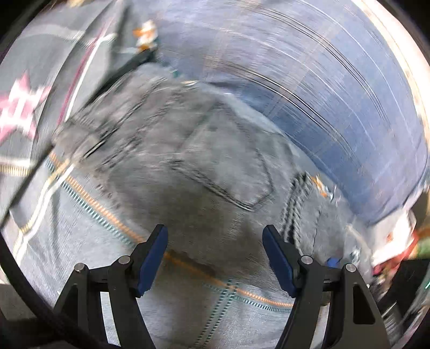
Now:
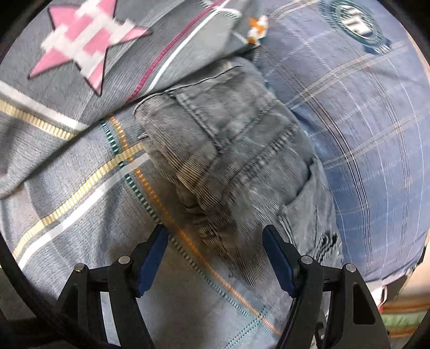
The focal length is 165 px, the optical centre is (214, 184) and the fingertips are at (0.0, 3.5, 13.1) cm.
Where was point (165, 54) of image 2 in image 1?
[70, 96]
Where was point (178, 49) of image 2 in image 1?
[78, 87]
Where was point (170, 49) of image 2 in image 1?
[72, 90]
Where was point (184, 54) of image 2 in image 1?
[82, 88]
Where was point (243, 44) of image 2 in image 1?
[134, 54]
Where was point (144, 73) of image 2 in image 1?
[60, 115]
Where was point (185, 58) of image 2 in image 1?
[83, 91]
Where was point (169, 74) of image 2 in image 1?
[75, 107]
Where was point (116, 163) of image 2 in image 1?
[54, 178]
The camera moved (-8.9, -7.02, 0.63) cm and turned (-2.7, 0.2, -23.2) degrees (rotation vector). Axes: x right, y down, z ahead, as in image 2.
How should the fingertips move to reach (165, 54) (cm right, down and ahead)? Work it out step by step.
Same point in image 1: (70, 96)
Lens distortion: too large to triangulate
Depth by eye ≈ 12.0 cm
Right of the camera ≈ -4.8 cm
Down from the camera ≈ -12.7 cm
From the fingertips = (right, down, depth) − fingertips = (-4.8, -12.7, 12.0) − (0.0, 3.5, 13.1) = (-4.8, -16.2, -1.1) cm
Between the fingers? no
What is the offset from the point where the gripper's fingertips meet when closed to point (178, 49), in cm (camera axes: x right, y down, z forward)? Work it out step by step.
Same point in image 1: (78, 87)
Lens distortion: too large to triangulate
Depth by eye ≈ 12.6 cm
Right of the camera ≈ -3.7 cm
Down from the camera ≈ -14.1 cm
From the fingertips = (right, down, depth) − fingertips = (-3.7, -14.1, 12.6) − (0.0, 3.5, 13.1) = (-3.7, -17.6, -0.5) cm
Between the fingers? no
